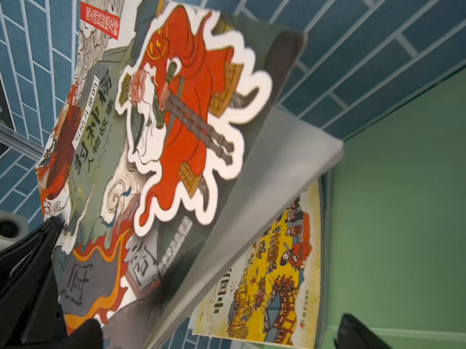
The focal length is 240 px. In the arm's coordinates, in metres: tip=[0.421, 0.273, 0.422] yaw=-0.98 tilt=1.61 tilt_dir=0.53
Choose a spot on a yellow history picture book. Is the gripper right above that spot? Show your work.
Yellow history picture book: pixel (260, 306)
Spot straight below the gripper: (212, 327)
Gap right in the picture ≈ -0.078 m, after correcting for the viewing angle (in raw pixels, the point is right of the landing spot)
Gap up in the picture ≈ 0.133 m
Picture right, in the arm's axes = (cos(yaw), sin(yaw)) = (cos(-0.98), sin(-0.98)) = (0.557, -0.830)
Picture up, in the arm's axes = (-sin(yaw), cos(yaw)) = (0.830, 0.557)
Move = gap right * picture right + gap up * picture up = -0.078 * (0.557, -0.830) + 0.133 * (0.830, 0.557) = (0.067, 0.139) m
Target = tip + move = (0.421, 0.273) + (0.067, 0.139) = (0.488, 0.412) m
Distance to move = sqrt(0.067^2 + 0.139^2) = 0.154 m
Lined up (within 0.02 m)? 0.154 >= 0.02, so no
